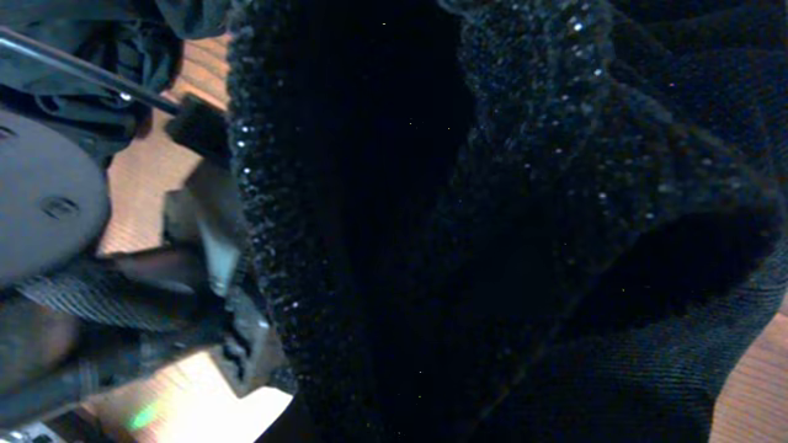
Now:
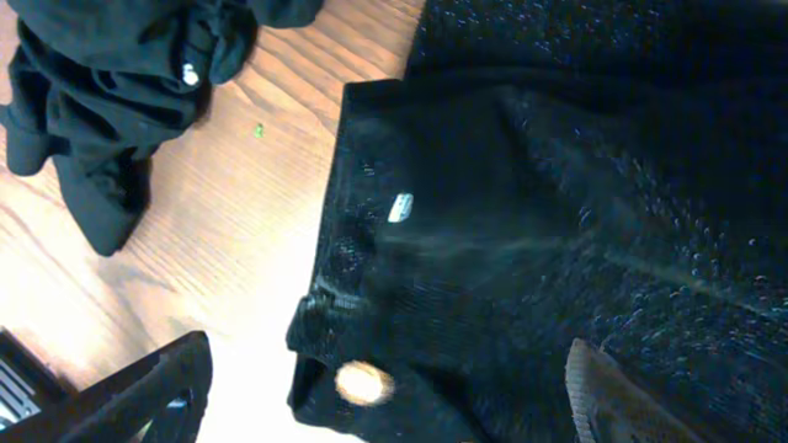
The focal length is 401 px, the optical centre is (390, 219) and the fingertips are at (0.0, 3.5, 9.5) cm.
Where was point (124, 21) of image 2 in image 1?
[54, 48]
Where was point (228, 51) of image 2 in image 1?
[156, 64]
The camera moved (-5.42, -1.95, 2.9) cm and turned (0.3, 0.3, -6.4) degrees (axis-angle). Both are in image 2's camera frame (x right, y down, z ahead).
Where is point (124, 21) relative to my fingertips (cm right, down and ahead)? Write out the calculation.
In image 1: (54, 48)
Lens distortion: small
Corrected for the turn = (54, 48) rotated by (-0.3, -0.3, 6.4) degrees = (72, 13)
Disparity in x = 72 − 124 = -52 px
Pixels from centre = 72 − 390 = -318 px
Depth = (focal length × move right − pixels from centre × move ahead) / disparity = (401 × (-5.42) − (-318) × 2.9) / (-52) = (-2173.42 − (-922.2)) / (-52) = -1251.22 / (-52) = 24.1 cm
Right of the camera ≈ -16.2 cm
Down from the camera ≈ -12.1 cm
From the fingertips = (right, down, depth) − fingertips = (-16.2, -12.1, 24.1) − (0.0, 3.5, 9.5) = (-16.2, -15.6, 14.6) cm
Between the fingers? no
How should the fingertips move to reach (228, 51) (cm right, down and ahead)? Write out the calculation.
In image 1: (156, 64)
Lens distortion: small
Corrected for the turn = (156, 64) rotated by (-0.3, -0.3, 6.4) degrees = (172, 41)
Disparity in x = 172 − 228 = -56 px
Pixels from centre = 172 − 390 = -218 px
Depth = (focal length × move right − pixels from centre × move ahead) / disparity = (401 × (-5.42) − (-218) × 2.9) / (-56) = (-2173.42 − (-632.2)) / (-56) = -1541.22 / (-56) = 27.5 cm
Right of the camera ≈ -11.2 cm
Down from the camera ≈ -11.7 cm
From the fingertips = (right, down, depth) − fingertips = (-11.2, -11.7, 27.5) − (0.0, 3.5, 9.5) = (-11.2, -15.2, 18.0) cm
Between the fingers? no
